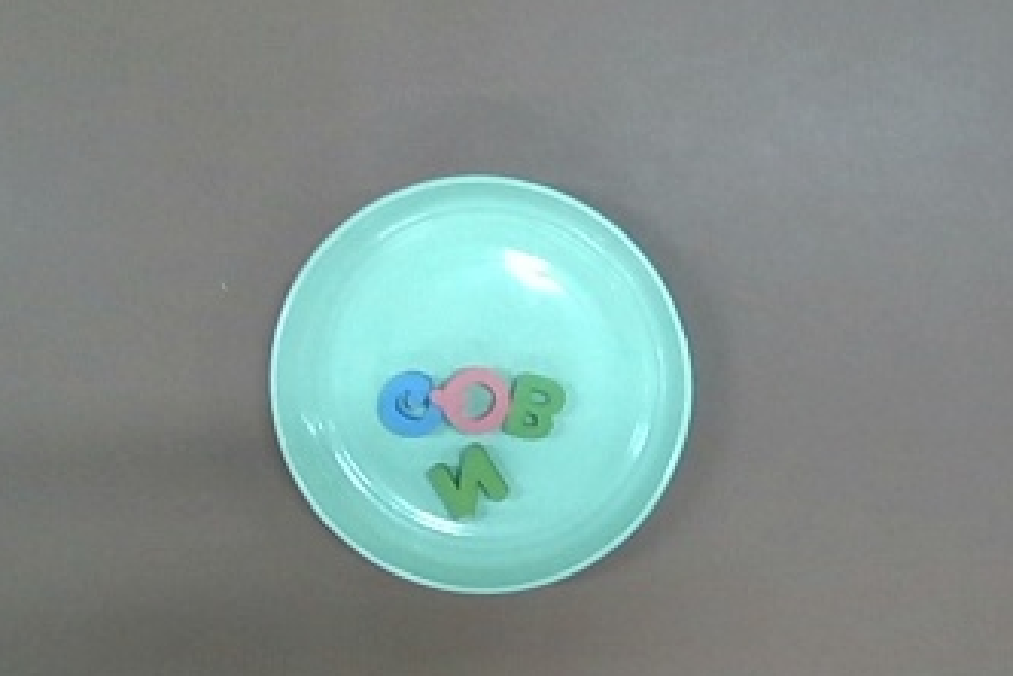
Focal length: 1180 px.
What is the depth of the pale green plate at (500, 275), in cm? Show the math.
True span ≈ 19.8 cm
Edges: (272, 385), (689, 385)
Span in pixels = 689 - 272 = 417 px
Depth = focal length * true span / span in pixels = 1180 * 19.8 / 417 = 56.0 cm
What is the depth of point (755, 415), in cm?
58.7
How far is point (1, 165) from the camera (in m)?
0.554
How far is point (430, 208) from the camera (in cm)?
55.5
